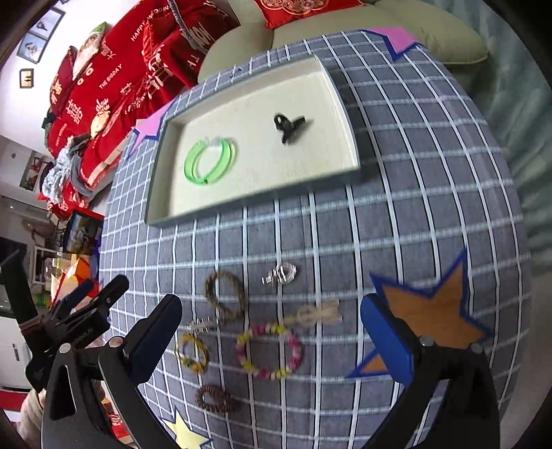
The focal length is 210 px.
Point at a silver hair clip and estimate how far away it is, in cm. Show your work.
Position in the image: (282, 275)
Endpoints: (278, 263), (280, 284)
Size in the image = √((280 − 278)² + (284 − 263)²) = 21 px
True size ≈ 2.1 cm
Distance = focal length × true size ÷ size in the image = 210 × 2.1 ÷ 21 = 21.0 cm
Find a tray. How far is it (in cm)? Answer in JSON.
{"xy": [267, 169], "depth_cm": 23.6}
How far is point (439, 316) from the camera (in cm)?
13.6
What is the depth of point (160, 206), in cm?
29.6
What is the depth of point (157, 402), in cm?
24.6
